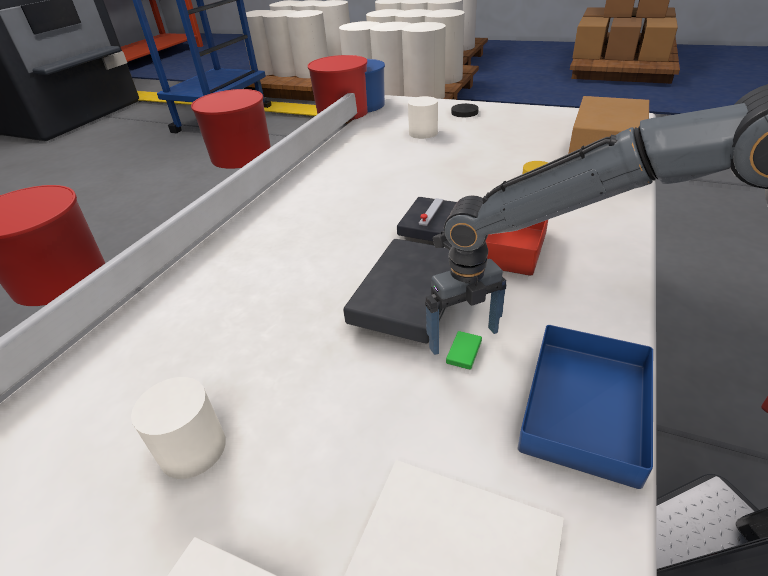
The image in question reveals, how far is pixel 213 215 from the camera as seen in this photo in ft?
4.809

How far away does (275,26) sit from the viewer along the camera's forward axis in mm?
4755

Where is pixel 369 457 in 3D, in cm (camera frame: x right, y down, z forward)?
(-2.6, 29.9, 86.0)

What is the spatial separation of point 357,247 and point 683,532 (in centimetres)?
115.8

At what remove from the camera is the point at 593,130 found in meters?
1.539

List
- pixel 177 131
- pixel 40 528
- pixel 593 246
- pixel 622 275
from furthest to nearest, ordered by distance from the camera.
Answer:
pixel 177 131 → pixel 593 246 → pixel 622 275 → pixel 40 528

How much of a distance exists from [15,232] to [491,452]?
3.797ft

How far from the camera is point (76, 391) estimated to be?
3.367 ft

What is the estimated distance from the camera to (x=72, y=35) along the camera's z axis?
4482mm

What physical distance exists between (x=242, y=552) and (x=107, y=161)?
13.638 ft

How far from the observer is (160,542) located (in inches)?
30.19

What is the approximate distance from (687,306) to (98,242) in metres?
3.283

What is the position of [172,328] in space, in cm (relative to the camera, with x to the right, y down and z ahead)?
(-50.5, 9.7, 116.4)

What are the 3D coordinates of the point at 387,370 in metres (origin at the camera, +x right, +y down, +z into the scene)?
(0.007, 0.172, 1.016)

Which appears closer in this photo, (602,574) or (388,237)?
(602,574)

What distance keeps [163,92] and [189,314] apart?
380.3cm

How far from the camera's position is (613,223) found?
1.396 m

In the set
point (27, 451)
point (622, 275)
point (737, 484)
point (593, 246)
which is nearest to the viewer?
point (27, 451)

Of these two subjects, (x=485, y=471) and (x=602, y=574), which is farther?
(x=485, y=471)

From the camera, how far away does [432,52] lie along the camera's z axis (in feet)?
12.713

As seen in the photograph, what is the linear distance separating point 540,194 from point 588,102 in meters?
1.228

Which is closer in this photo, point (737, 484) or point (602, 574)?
point (602, 574)

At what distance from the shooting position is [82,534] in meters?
0.785
